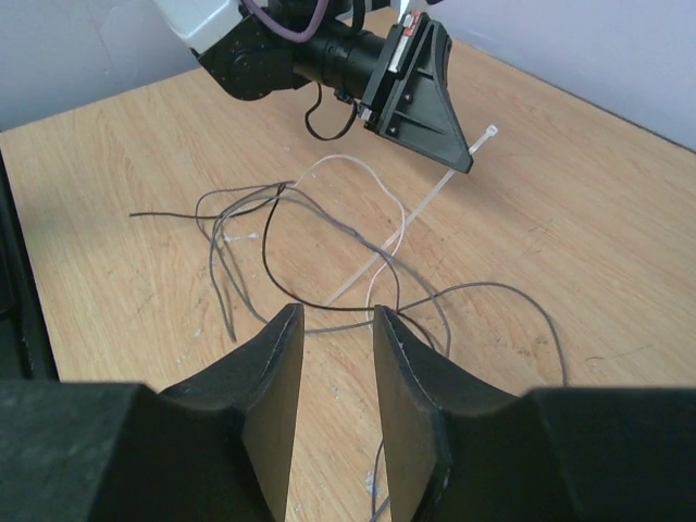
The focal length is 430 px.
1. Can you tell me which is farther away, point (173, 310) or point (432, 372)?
Point (173, 310)
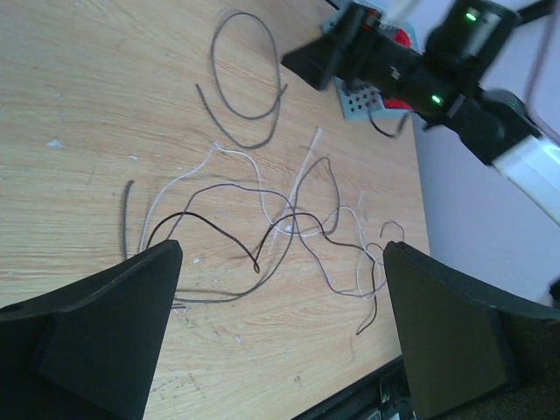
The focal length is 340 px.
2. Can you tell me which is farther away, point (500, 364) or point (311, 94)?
Point (311, 94)
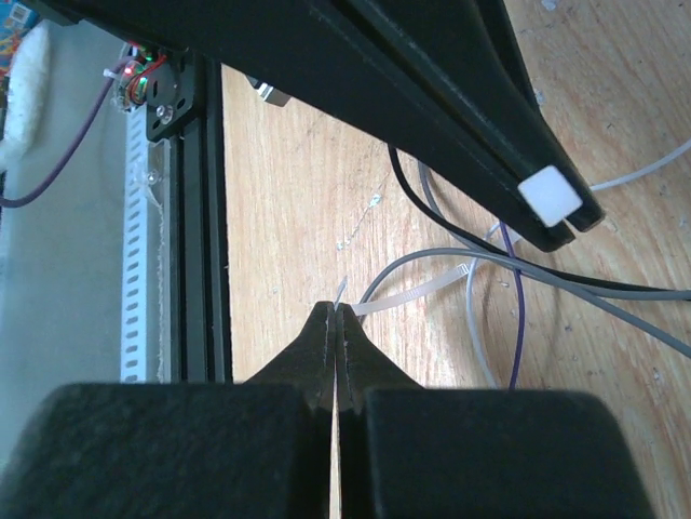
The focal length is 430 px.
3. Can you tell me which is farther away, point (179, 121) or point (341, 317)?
Point (179, 121)
